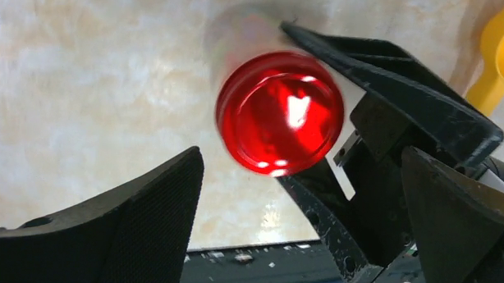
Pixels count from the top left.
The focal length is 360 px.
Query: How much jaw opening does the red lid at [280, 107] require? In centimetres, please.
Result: 5.9
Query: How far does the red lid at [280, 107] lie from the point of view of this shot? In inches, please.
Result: 6.5
